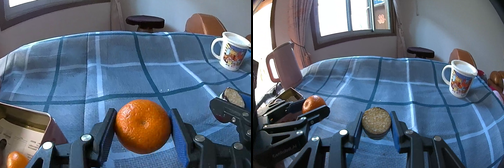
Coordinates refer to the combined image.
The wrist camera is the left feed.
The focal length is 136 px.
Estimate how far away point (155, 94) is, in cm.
24.4
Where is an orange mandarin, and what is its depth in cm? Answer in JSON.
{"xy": [143, 126], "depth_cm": 9.3}
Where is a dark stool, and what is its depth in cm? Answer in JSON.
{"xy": [144, 22], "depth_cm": 188.7}
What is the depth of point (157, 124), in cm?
9.5
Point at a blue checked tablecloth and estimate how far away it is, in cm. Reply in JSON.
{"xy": [118, 68], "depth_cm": 29.8}
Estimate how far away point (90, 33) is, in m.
0.343
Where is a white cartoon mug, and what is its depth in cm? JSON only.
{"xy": [231, 51], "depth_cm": 31.6}
